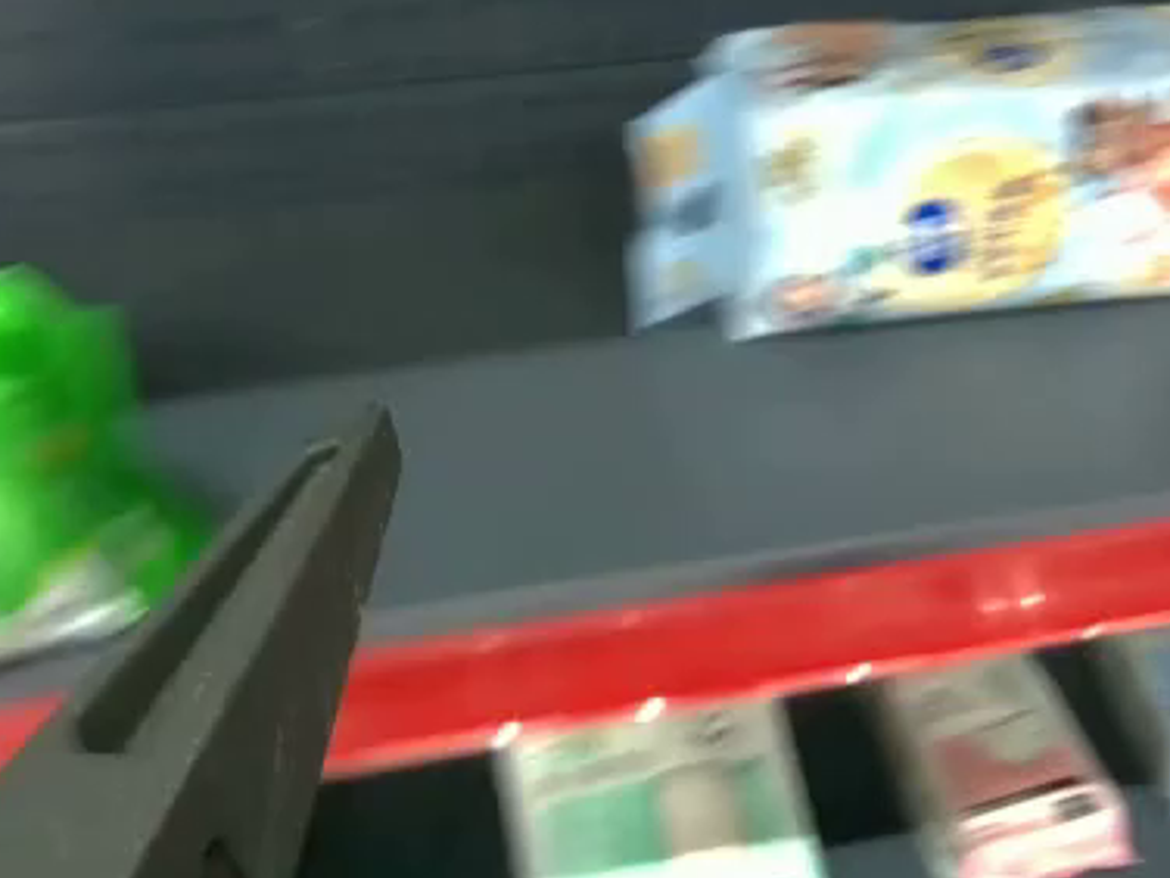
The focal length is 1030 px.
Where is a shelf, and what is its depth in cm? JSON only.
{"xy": [661, 443], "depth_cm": 40.8}
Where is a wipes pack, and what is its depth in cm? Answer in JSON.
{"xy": [972, 163], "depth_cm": 38.1}
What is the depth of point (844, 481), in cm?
38.3
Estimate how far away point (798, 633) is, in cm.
37.0
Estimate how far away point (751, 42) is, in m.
0.402
